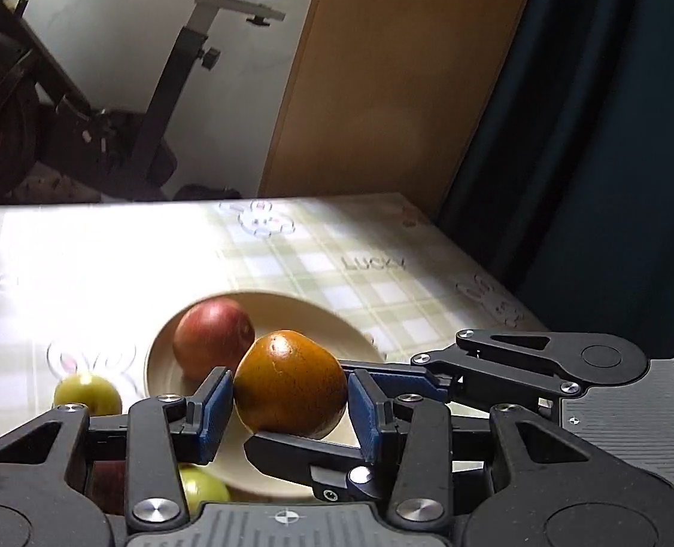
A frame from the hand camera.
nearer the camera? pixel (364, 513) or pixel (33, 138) pixel (364, 513)
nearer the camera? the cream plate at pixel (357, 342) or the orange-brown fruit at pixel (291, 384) orange-brown fruit
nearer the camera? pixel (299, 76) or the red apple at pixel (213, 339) red apple at pixel (213, 339)
